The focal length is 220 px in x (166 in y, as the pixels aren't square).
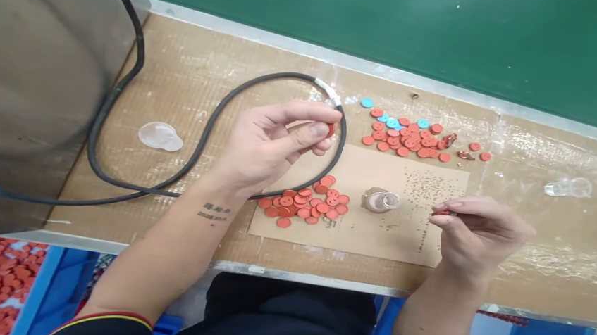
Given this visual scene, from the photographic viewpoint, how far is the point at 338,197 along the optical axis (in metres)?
0.29

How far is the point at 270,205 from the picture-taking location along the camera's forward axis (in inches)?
11.08

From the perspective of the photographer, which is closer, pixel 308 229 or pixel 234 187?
pixel 234 187

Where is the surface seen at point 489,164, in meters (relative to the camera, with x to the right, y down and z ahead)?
(0.297, -0.004, 0.346)

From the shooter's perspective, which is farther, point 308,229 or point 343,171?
point 343,171

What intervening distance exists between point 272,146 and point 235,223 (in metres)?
0.17

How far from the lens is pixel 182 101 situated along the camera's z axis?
1.024 feet

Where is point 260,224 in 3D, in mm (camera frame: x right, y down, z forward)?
(-50, 99, 276)

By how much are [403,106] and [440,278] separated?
0.31 m

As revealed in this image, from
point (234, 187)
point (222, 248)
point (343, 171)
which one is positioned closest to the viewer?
point (234, 187)

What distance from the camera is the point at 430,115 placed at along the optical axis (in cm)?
35.1

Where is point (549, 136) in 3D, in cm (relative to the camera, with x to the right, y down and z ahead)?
(41.5, -6.5, 37.7)

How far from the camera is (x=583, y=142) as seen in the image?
0.38 metres

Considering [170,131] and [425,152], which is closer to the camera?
[170,131]

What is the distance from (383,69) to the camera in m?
0.37

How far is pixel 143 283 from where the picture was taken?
19.1 cm

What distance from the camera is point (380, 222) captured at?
0.29 m

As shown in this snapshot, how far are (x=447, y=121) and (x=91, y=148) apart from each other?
0.48 metres

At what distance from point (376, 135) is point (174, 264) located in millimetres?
324

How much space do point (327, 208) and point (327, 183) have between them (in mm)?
46

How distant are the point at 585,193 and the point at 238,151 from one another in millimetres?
541

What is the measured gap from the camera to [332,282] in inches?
10.51

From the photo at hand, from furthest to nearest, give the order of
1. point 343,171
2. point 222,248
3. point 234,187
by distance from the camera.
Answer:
point 343,171 > point 222,248 > point 234,187
